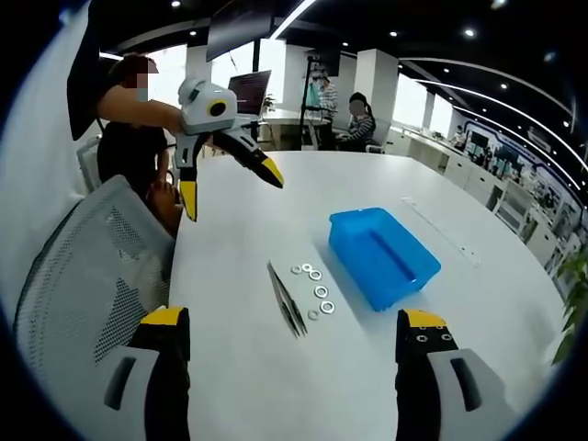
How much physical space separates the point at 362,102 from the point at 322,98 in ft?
1.545

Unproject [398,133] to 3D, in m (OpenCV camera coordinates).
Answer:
(1.739, -1.533, 2.683)

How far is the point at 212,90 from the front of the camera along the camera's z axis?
0.612ft

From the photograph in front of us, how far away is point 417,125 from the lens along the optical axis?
427.8 cm

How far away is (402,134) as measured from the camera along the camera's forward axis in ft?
8.457

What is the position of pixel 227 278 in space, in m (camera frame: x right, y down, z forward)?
(-0.095, 0.076, 0.253)

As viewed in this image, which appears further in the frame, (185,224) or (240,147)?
(185,224)

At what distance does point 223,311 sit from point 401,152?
131.68 inches

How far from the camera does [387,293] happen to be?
19.9 centimetres

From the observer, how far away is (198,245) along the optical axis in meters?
0.297

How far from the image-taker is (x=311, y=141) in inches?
91.40

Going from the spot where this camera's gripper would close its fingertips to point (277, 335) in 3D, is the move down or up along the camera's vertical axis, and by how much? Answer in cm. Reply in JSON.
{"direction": "down", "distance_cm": 6.5}

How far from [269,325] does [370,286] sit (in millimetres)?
136

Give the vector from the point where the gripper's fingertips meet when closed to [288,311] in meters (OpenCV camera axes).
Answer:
(-0.013, 0.045, 0.095)

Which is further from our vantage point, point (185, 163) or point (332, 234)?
point (332, 234)

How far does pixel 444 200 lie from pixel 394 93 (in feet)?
13.821

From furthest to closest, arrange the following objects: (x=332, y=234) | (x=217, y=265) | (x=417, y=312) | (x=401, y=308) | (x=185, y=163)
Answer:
1. (x=332, y=234)
2. (x=217, y=265)
3. (x=401, y=308)
4. (x=185, y=163)
5. (x=417, y=312)

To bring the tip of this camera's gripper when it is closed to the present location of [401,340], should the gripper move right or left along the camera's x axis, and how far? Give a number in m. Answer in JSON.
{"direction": "right", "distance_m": 0.053}

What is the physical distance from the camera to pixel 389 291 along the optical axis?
19.6 centimetres

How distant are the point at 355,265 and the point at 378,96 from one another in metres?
4.320

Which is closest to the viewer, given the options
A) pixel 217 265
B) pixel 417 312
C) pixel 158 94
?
pixel 417 312

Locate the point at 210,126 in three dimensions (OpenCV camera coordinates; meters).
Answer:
(-0.117, -0.136, 0.226)

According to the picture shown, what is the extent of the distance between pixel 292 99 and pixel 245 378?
4.626 m

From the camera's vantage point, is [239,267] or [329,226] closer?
[239,267]

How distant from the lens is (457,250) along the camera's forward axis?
1.092 ft

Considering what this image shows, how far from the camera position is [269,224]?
0.360 meters

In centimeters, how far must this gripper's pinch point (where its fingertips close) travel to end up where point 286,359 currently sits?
9.6
